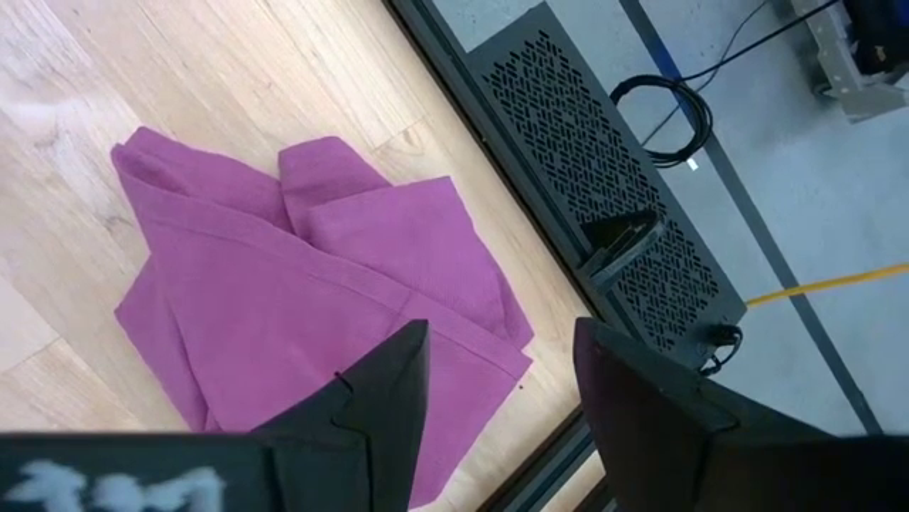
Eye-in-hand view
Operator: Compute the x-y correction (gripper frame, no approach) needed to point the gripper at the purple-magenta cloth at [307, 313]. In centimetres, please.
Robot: Move the gripper 8.9 centimetres left and 5.5 centimetres down.
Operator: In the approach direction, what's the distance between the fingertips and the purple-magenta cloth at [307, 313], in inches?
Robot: The purple-magenta cloth at [307, 313]: 4.7 inches.
